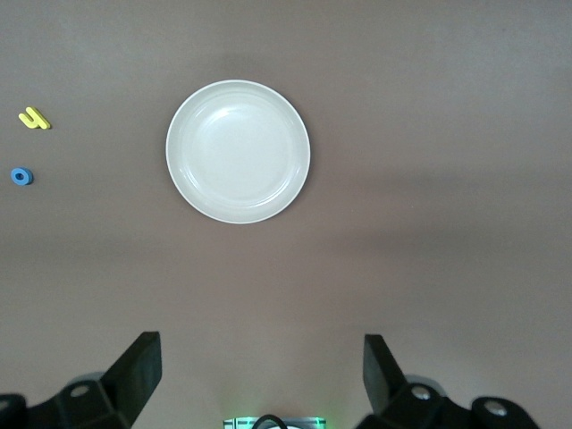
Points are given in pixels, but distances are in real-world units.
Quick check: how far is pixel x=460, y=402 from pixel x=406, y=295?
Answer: 0.275 m or so.
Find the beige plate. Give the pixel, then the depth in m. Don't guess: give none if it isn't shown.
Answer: x=239, y=150, 0.496 m
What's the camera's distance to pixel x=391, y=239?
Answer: Pixel x=391, y=239 sits about 0.551 m away.
